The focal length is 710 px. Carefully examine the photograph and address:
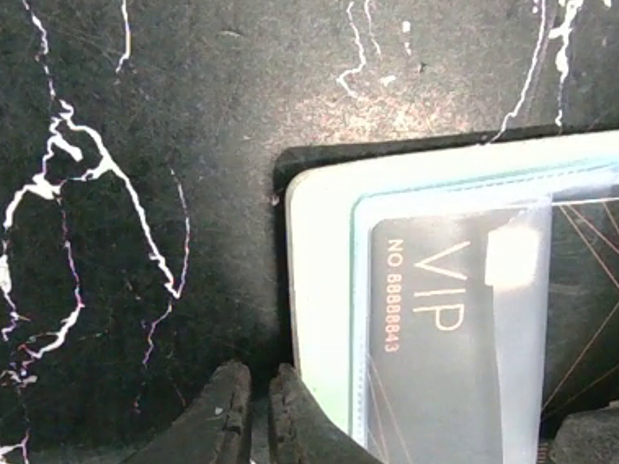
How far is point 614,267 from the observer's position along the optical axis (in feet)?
0.480

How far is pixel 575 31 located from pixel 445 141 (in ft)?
0.097

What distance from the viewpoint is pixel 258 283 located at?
0.139 m

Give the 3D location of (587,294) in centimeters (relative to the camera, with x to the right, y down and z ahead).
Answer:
(5.7, 1.3, 14.7)

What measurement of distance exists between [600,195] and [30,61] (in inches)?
4.20

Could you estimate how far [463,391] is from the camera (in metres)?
0.152

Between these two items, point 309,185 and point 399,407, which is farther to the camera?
point 399,407

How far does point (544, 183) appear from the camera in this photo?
13.8 centimetres

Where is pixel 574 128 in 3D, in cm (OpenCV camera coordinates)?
(5.1, -2.0, 14.1)

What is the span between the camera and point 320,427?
0.333 feet

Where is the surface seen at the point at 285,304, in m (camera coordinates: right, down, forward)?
(-0.005, 0.015, 0.142)

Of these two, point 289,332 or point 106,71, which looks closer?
point 106,71

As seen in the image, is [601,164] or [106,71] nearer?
[106,71]

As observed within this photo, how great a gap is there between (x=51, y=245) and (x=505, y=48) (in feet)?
0.292

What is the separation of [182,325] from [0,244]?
0.123 ft

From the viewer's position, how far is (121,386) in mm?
142

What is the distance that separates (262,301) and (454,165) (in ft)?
0.148

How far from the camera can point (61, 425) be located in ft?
0.466

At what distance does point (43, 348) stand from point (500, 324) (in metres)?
0.092

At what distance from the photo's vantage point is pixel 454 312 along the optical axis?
0.472 feet

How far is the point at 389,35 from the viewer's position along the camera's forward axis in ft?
0.410
